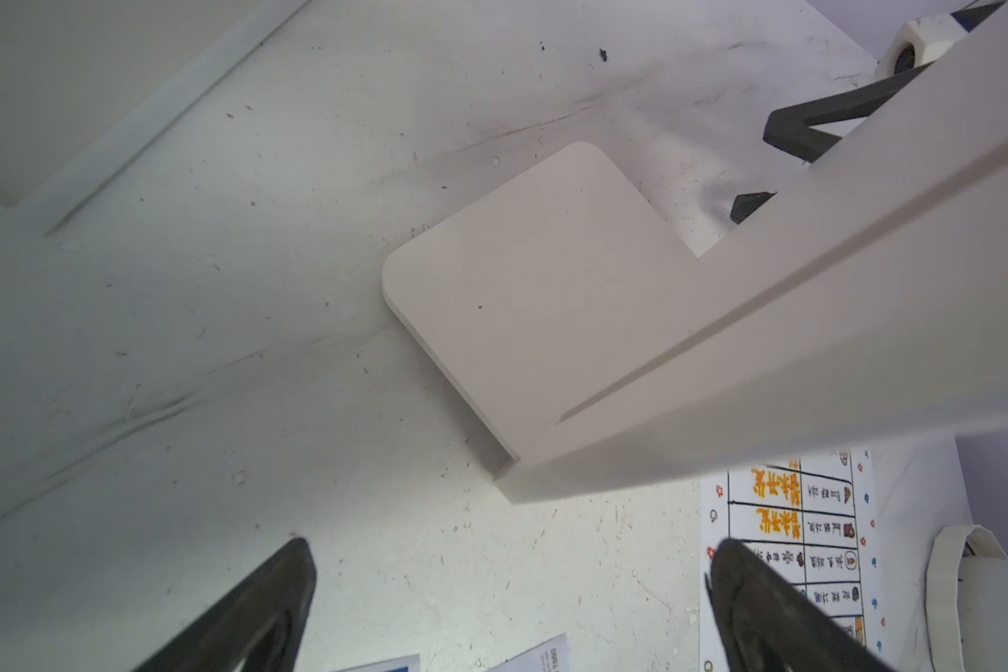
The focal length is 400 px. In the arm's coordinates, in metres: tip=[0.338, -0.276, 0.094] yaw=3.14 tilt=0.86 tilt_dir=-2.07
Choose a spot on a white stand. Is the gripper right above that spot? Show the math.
White stand: at (532, 307)
Where the gripper would land: (429, 516)
Error right in the image ≈ 0.045 m
Error up in the image ≈ 0.088 m
Image right, in the arm's axes = (cos(yaw), sin(yaw)) = (cos(3.14), sin(3.14)) = (-1.000, 0.002)
Image up, in the arm's axes = (-sin(yaw), cos(yaw)) = (-0.002, -1.000)
Move = error right × image right + error up × image up = 0.045 × (-1.000, 0.002) + 0.088 × (-0.002, -1.000) = (-0.045, -0.088) m
New position = tip + move = (0.338, -0.276) + (-0.045, -0.088) = (0.293, -0.364) m
Distance to move = √((-0.045)² + (-0.088)²) = 0.099 m
Lined up (within 0.02 m)? 0.099 ≥ 0.02, so no
